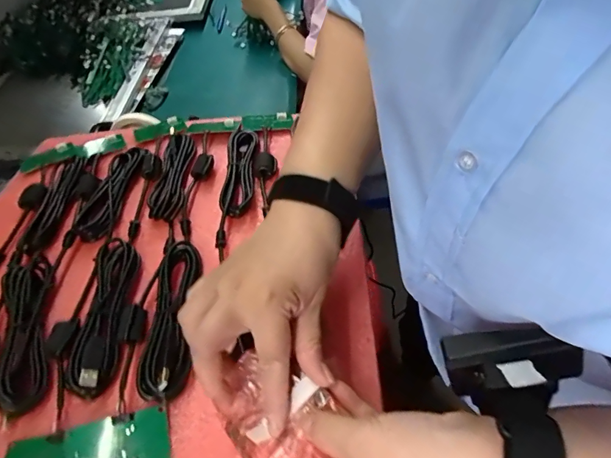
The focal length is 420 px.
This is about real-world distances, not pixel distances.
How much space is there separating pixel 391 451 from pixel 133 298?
0.28m

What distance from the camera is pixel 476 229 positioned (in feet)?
0.62

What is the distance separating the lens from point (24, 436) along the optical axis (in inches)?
13.20

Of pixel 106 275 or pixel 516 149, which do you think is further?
pixel 106 275

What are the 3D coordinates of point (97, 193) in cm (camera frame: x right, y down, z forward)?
(-23.2, -3.9, 47.4)

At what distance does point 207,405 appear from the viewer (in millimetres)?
336

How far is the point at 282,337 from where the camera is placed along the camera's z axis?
0.867ft

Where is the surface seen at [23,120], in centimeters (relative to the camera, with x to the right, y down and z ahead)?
(-58.4, -22.5, 88.5)

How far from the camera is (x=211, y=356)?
10.02 inches

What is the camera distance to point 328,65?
358 millimetres

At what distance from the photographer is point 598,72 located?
138 mm

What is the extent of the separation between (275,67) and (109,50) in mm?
372

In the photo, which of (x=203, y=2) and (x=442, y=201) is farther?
(x=203, y=2)

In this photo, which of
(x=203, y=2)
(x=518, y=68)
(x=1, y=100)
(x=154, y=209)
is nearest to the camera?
(x=518, y=68)

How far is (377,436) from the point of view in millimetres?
208

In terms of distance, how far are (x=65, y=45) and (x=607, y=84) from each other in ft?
3.80

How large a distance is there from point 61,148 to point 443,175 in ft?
1.78

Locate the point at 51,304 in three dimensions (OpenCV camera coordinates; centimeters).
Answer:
(-23.5, 7.0, 39.5)

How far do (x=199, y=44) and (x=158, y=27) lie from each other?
10.4 cm

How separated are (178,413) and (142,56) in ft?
2.89

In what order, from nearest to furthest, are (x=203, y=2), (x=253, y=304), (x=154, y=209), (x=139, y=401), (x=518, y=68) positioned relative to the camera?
(x=518, y=68)
(x=253, y=304)
(x=139, y=401)
(x=154, y=209)
(x=203, y=2)

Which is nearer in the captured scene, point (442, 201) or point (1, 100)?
point (442, 201)

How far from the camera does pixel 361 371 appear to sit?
34.4 cm
